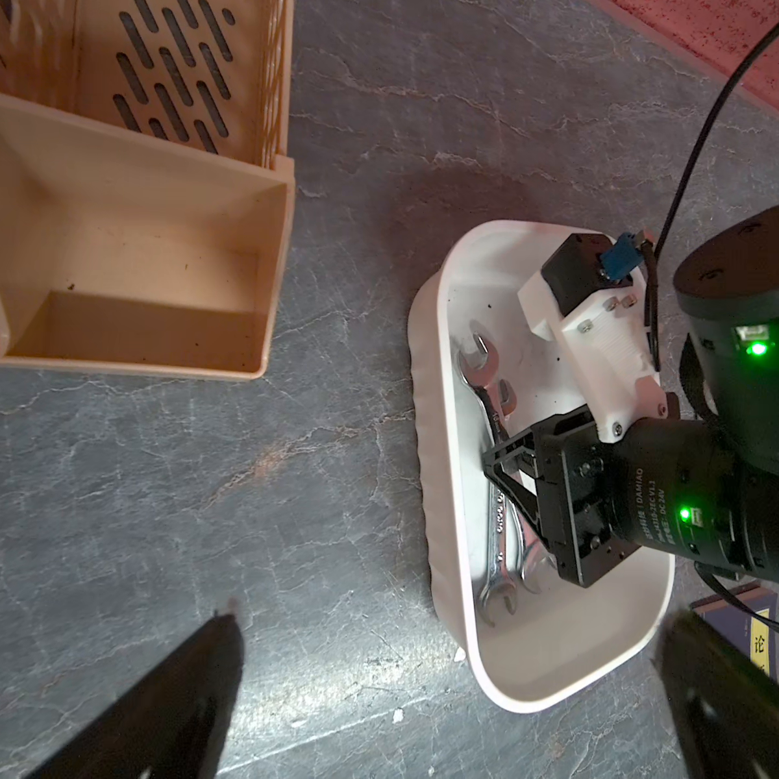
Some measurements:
Operator: Which way should you move, and how far in each direction, so you point directly at the storage box located at (43,236)?
Options: right by 6.3in, down by 2.4in | left by 6.3in, down by 2.4in | right by 6.3in, up by 2.4in | left by 6.3in, up by 2.4in
Robot: left by 6.3in, up by 2.4in
Operator: If I'm looking through this camera, how far away is the storage box located at (43,236)?
Options: 1.5in | 3.1in | 14.4in | 6.7in
Robot: 6.7in
